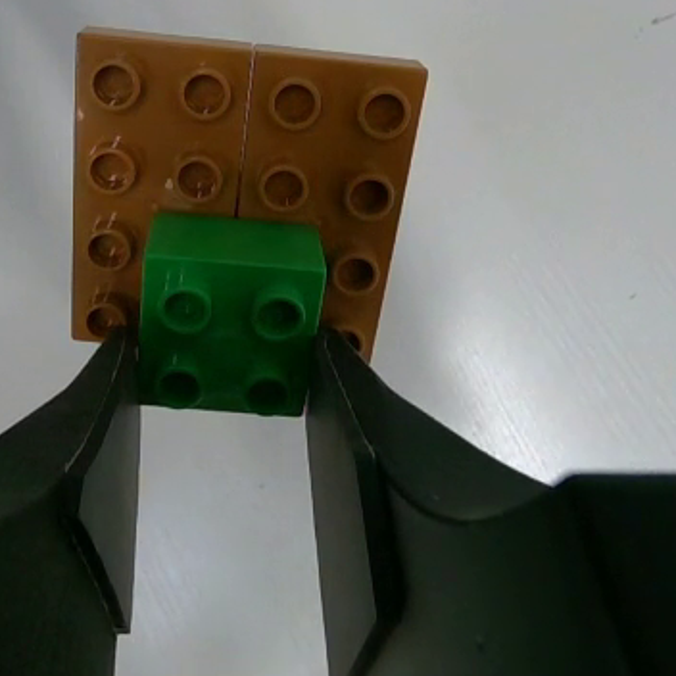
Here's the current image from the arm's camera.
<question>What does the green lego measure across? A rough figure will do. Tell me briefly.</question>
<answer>Around 0.03 m, I'd say.</answer>
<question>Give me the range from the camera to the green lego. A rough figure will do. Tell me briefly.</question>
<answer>That's 0.13 m.</answer>
